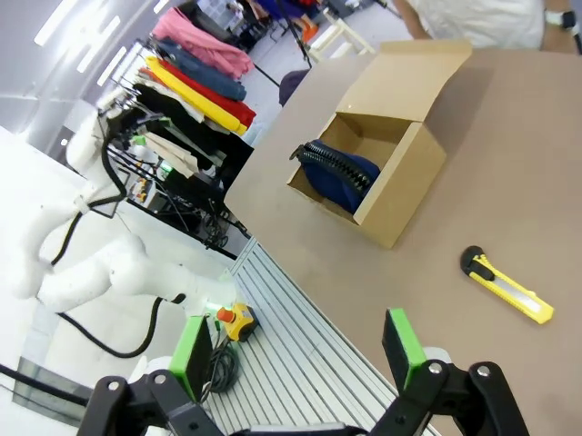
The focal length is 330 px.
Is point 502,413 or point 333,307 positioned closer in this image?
point 502,413

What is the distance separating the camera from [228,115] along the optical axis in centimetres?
185.9

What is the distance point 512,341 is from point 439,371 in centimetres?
29.8

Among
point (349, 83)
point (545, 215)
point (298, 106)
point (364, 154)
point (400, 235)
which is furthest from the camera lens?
point (298, 106)

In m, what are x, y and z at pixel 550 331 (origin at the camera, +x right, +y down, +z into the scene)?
(0.280, 0.116, 0.262)

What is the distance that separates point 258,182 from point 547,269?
0.778 m

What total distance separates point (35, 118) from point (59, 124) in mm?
1742

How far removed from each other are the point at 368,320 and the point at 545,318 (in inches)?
9.99

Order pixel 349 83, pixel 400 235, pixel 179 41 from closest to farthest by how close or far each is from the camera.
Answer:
pixel 400 235
pixel 349 83
pixel 179 41

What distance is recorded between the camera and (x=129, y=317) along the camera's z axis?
6.330ft

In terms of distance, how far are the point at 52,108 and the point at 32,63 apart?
190.5 centimetres

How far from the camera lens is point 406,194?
0.468m

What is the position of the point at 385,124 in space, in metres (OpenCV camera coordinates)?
(0.165, -0.177, 0.548)

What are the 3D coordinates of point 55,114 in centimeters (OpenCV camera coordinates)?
(-381.9, -178.5, 414.8)

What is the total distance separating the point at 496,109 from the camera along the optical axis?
0.438 meters

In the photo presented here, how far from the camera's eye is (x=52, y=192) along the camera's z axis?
4.838ft

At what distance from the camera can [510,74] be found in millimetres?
435

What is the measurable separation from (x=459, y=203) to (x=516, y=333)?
0.205 m

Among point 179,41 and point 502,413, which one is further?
point 179,41

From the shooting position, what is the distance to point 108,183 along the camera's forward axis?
2.631 feet

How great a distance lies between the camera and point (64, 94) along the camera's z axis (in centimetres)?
392.7

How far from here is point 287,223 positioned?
73.6 cm
